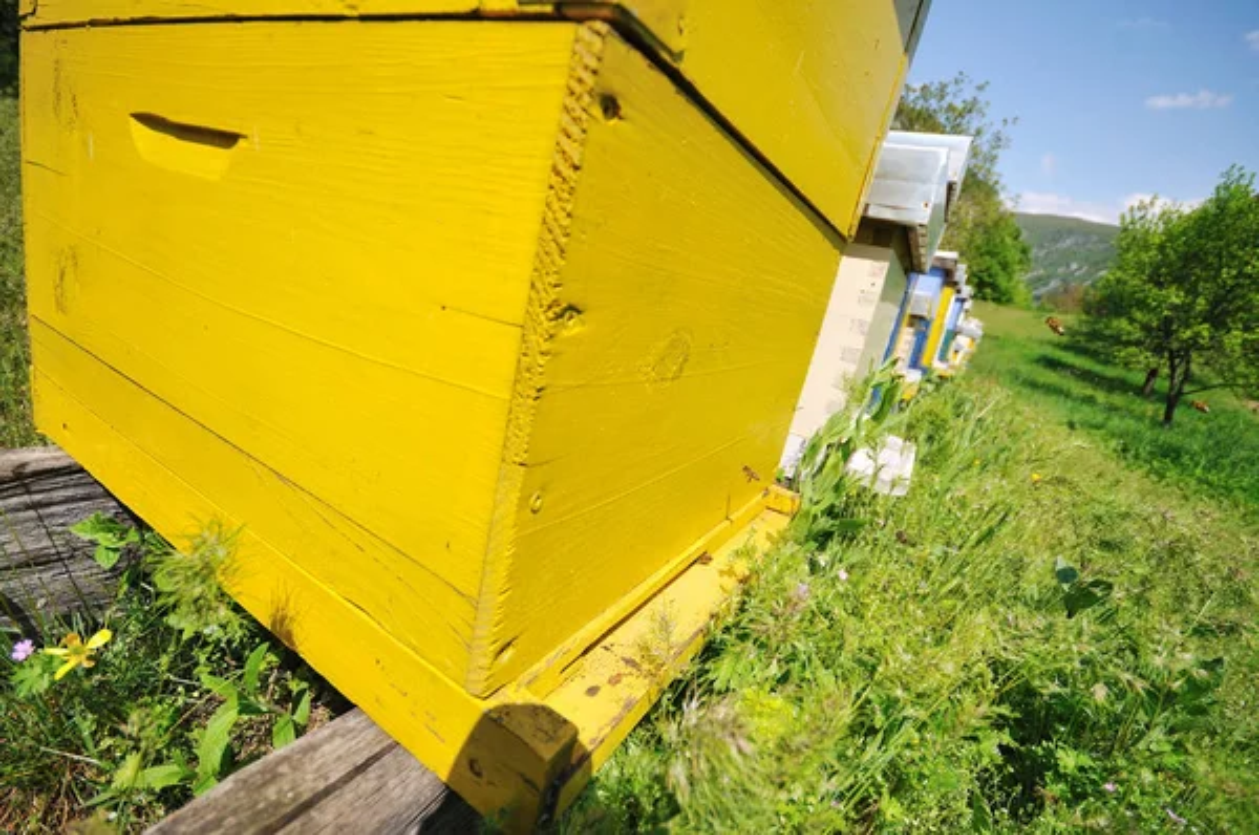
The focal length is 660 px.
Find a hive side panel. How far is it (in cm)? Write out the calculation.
Location: (657, 357)
Edges: (519, 672), (714, 131)
Apparent span = √((714 - 519)² + (672 - 131)²) = 575 px
Physical span ≈ 36.0 cm
Distance = focal length · physical span / apparent span = 660 · 36.0 / 575 = 41.3 cm
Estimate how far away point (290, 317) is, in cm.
40.8
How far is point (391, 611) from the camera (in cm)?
40.8
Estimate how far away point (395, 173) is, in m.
0.38
